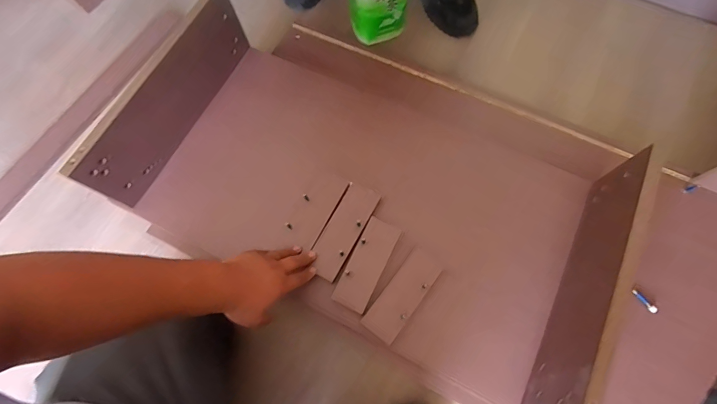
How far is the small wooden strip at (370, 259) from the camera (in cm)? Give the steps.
Opposite edges: (386, 222), (345, 307)
True span ~ 16.2 cm
Apparent span = sqrt((386 - 345)**2 + (307 - 222)**2) = 94 px
Focal length ~ 370 px
Depth = focal length * true span / apparent span = 370 * 16.2 / 94 = 63.8 cm
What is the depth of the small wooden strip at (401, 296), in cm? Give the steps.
Opposite edges: (430, 257), (373, 334)
True span ~ 16.2 cm
Apparent span = sqrt((430 - 373)**2 + (334 - 257)**2) = 96 px
Depth = focal length * true span / apparent span = 370 * 16.2 / 96 = 62.4 cm
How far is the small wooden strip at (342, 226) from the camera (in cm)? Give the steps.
Opposite edges: (368, 188), (317, 275)
True span ~ 18.3 cm
Apparent span = sqrt((368 - 317)**2 + (275 - 188)**2) = 101 px
Depth = focal length * true span / apparent span = 370 * 18.3 / 101 = 67.0 cm
